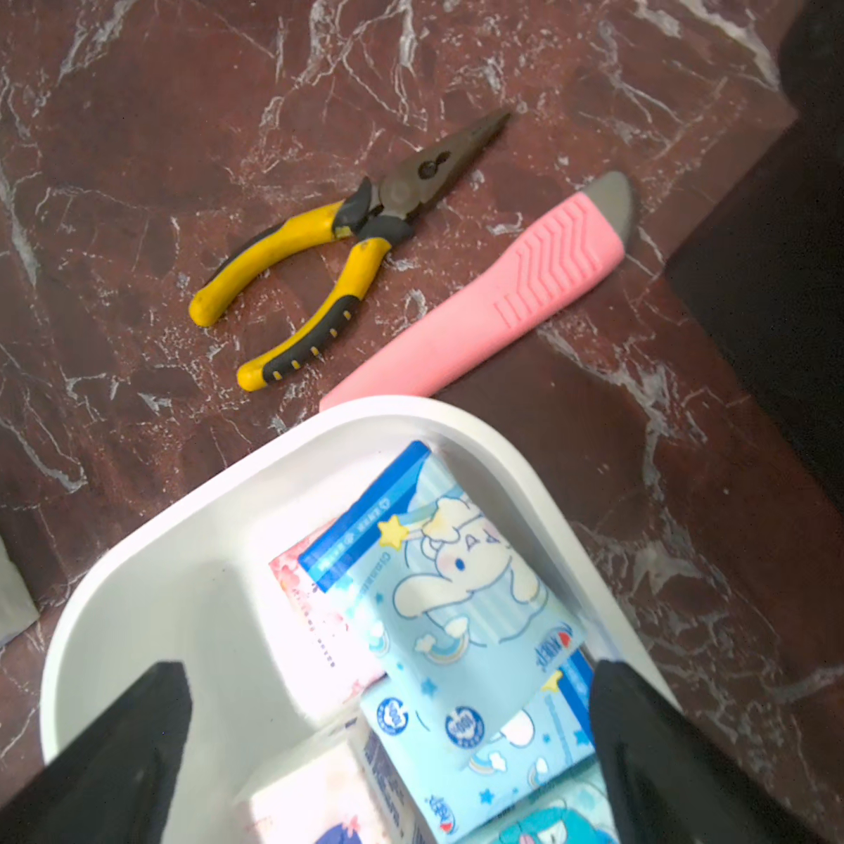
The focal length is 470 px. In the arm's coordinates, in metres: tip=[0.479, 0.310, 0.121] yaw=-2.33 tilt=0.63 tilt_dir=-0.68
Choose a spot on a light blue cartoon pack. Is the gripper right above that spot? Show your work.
Light blue cartoon pack: at (414, 564)
Spot straight below the gripper: (397, 630)
Gap right in the image ≈ 0.005 m
Gap up in the image ≈ 0.017 m
Image right, in the arm's axes = (cos(yaw), sin(yaw)) = (cos(-2.33), sin(-2.33)) = (-0.688, -0.725)
Image up, in the arm's axes = (-sin(yaw), cos(yaw)) = (0.725, -0.688)
Move = gap right * image right + gap up * image up = 0.005 * (-0.688, -0.725) + 0.017 * (0.725, -0.688) = (0.009, -0.015) m
Target = tip + move = (0.479, 0.310) + (0.009, -0.015) = (0.488, 0.295) m
Length of the move = sqrt(0.009^2 + (-0.015)^2) = 0.017 m
Lined up (within 0.02 m)? 0.017 < 0.02, so yes
